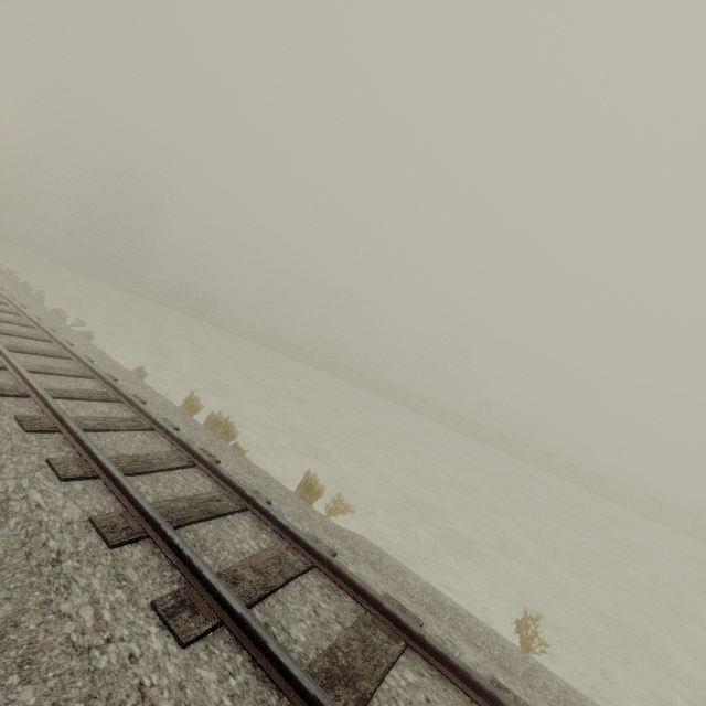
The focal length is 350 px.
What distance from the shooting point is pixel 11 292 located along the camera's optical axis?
46.9 feet

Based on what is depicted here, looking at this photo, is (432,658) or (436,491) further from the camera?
(436,491)

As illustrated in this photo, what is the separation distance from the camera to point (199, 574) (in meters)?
3.70

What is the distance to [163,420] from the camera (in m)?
7.41

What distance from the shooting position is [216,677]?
291 cm

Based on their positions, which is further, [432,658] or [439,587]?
[439,587]

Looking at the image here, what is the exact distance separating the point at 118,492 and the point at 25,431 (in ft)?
6.55

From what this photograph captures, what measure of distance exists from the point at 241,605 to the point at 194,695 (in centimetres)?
73

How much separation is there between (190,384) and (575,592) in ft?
51.9

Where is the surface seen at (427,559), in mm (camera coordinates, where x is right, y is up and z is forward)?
(1842, -5118, 8734)

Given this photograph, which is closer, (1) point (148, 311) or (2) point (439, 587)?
(2) point (439, 587)

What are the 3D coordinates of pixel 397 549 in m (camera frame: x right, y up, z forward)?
(1.10, -4.83, 8.66)

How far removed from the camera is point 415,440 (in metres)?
22.2

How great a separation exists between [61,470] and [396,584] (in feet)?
16.2

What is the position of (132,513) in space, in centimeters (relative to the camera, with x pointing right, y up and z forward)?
(-269, -196, 431)

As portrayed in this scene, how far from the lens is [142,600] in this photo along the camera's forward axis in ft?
10.9

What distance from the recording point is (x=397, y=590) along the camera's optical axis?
502 centimetres

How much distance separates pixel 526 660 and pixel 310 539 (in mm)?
3354

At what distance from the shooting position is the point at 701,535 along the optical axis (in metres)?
24.5

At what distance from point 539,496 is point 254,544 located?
19938 mm

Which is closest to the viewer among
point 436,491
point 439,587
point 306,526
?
point 306,526

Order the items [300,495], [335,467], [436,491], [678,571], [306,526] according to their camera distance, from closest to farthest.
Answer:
[306,526] → [300,495] → [335,467] → [436,491] → [678,571]
